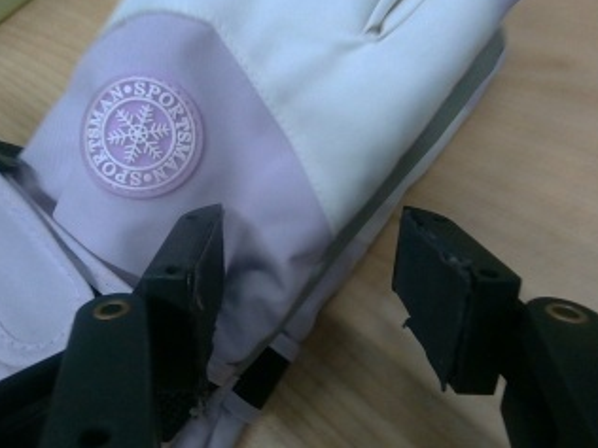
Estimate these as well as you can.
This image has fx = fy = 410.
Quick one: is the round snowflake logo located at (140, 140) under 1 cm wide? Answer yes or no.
No

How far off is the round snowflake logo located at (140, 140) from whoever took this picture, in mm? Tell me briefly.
The round snowflake logo located at (140, 140) appears at a camera distance of 92 mm.

